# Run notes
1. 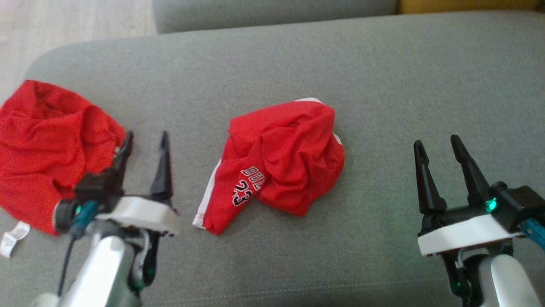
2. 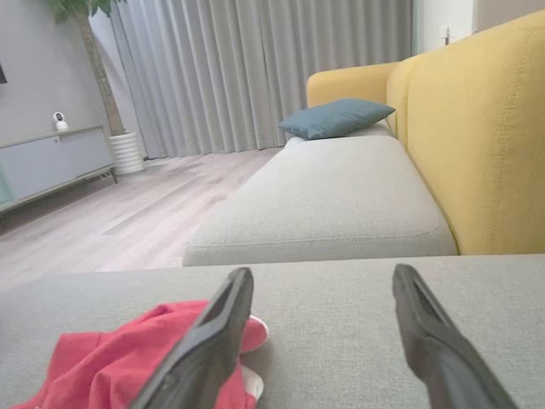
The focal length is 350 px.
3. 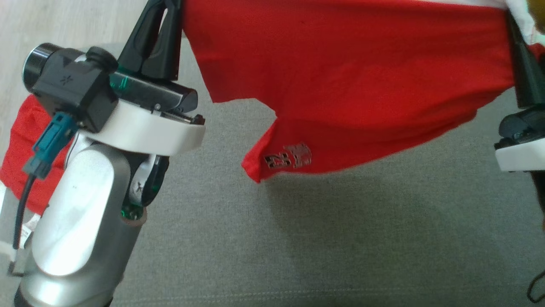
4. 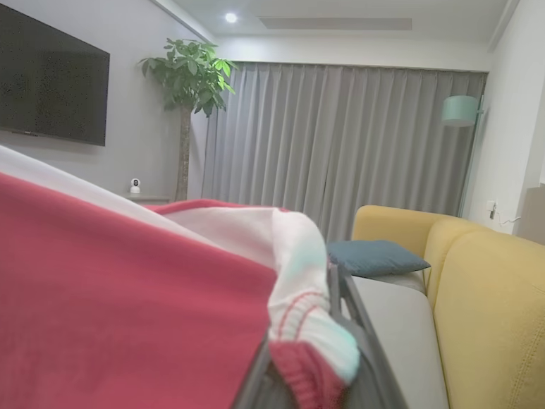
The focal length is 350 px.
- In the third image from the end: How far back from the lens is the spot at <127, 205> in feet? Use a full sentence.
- The range from the camera to the spot at <127, 205> is 8.2 ft.
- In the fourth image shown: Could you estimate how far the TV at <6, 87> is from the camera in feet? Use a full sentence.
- The distance from the camera to the TV at <6, 87> comes out to 7.7 ft.
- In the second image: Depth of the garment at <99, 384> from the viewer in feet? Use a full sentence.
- The garment at <99, 384> has a depth from the camera of 0.7 ft.
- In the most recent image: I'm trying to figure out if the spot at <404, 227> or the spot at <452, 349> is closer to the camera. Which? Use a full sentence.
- Out of the spot at <404, 227> and the spot at <452, 349>, closest to the camera is the spot at <452, 349>.
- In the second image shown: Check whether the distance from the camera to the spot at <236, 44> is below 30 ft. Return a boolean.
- true
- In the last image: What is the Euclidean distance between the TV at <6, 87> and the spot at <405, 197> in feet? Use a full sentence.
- Measured in 3D, the distance from the TV at <6, 87> to the spot at <405, 197> is 10.8 ft.
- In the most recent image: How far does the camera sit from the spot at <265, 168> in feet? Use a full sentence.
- Measured from the camera, the spot at <265, 168> is 13.7 ft away.
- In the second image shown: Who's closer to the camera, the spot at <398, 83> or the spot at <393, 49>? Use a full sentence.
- Of the spot at <398, 83> and the spot at <393, 49>, nearest the camera position is the spot at <398, 83>.
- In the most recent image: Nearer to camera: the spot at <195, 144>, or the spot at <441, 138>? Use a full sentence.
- In the depth comparison of the spot at <195, 144> and the spot at <441, 138>, the closer one is the spot at <441, 138>.
